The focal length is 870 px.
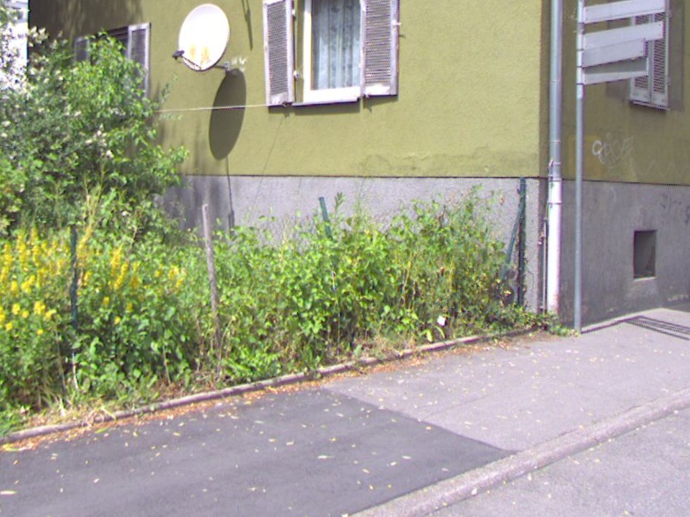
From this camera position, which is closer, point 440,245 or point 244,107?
point 440,245

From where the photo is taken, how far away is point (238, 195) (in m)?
11.2

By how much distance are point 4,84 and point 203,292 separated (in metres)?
3.17

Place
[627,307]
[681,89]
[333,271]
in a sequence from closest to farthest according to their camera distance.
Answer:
[333,271]
[627,307]
[681,89]

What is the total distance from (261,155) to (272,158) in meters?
0.21

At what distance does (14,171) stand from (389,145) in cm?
430

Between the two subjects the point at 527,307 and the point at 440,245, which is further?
the point at 527,307

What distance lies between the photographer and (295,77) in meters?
10.4

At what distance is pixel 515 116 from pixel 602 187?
53.9 inches

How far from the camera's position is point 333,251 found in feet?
22.7

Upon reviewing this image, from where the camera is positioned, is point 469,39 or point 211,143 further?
point 211,143

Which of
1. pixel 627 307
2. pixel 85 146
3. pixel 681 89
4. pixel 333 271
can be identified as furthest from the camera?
pixel 681 89

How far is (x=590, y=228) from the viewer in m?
9.29

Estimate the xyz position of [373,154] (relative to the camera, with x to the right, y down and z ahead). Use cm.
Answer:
(29, -111, 977)

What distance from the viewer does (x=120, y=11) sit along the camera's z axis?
1270 centimetres

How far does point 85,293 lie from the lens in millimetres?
5537

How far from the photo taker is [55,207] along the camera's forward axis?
23.1 ft

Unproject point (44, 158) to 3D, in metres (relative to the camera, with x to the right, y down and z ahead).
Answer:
(-2.75, -0.86, 7.71)

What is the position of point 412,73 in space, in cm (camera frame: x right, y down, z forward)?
(70, -189, 939)

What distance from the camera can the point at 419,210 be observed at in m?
9.18

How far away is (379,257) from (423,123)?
2.50 meters

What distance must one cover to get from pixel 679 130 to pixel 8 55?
25.0 ft

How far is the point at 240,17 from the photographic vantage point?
11.0m
